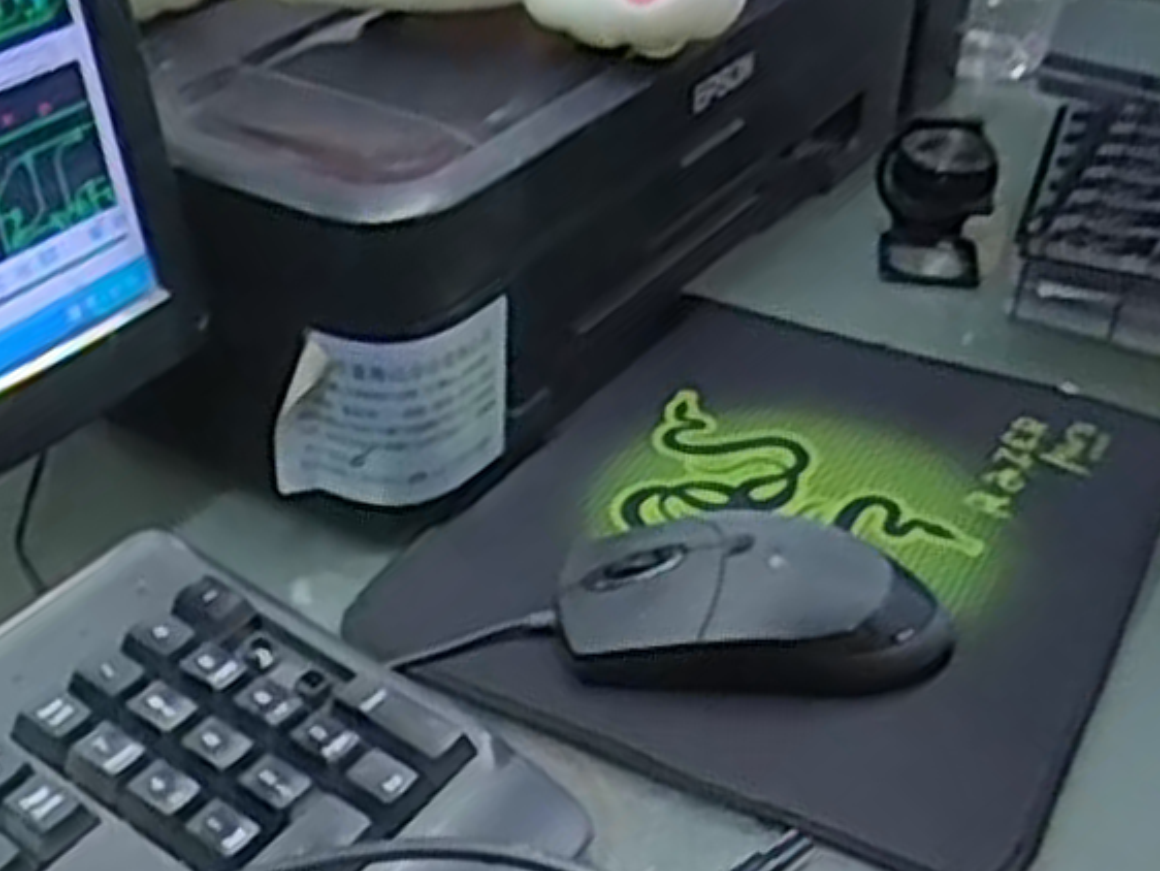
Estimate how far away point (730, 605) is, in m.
0.45
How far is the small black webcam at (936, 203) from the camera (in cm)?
67.5
